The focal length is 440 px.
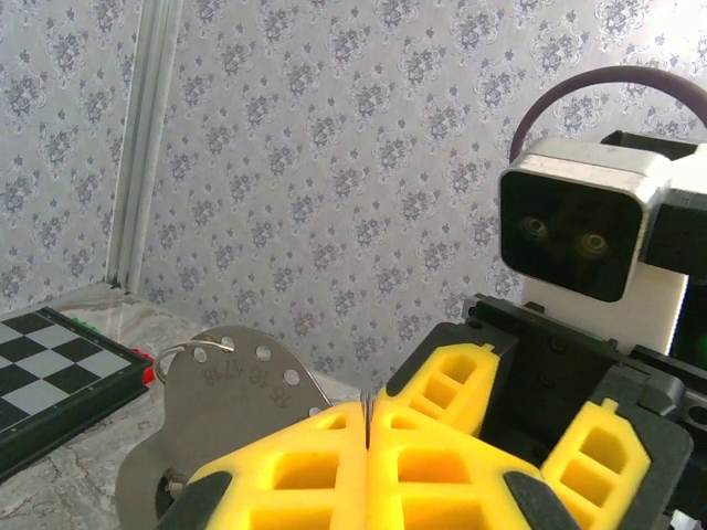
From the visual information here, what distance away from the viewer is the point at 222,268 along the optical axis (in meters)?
0.783

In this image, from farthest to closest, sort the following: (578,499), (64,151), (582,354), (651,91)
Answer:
(64,151)
(651,91)
(582,354)
(578,499)

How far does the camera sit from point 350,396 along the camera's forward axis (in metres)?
0.658

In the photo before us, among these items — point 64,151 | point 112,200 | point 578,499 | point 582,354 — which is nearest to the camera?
point 578,499

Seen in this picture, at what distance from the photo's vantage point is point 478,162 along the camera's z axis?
2.112ft

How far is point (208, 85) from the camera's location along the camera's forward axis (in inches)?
27.95

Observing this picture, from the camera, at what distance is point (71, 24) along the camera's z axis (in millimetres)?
573

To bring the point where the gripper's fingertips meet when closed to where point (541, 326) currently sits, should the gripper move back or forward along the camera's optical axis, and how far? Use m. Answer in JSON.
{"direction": "forward", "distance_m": 0.059}

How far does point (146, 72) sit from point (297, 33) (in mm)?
261

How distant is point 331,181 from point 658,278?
0.603 meters

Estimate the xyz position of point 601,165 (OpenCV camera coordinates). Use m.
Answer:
(0.069, -0.028, 0.122)

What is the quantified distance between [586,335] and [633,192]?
0.060 metres

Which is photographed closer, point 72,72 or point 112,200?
point 72,72

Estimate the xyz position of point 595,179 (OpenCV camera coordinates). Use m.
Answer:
(0.065, -0.024, 0.118)

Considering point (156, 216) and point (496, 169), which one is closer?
point (496, 169)

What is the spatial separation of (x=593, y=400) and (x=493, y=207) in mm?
560

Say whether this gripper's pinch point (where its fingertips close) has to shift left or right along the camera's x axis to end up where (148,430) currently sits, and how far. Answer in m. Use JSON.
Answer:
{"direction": "left", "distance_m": 0.238}

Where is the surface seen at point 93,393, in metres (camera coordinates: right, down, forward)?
(-0.283, 0.136, 0.457)

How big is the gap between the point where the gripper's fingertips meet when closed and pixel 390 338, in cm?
65.3

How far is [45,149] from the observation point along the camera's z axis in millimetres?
599

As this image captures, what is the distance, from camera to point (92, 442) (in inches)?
17.61

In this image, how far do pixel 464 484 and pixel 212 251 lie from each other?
2.526ft

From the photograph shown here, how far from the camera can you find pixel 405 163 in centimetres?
66.8

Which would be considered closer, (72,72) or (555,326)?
(555,326)

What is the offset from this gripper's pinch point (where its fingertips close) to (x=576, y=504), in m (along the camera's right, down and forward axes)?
(0.052, 0.024, 0.012)

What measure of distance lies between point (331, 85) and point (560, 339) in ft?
2.003

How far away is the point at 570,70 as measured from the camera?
23.19 inches
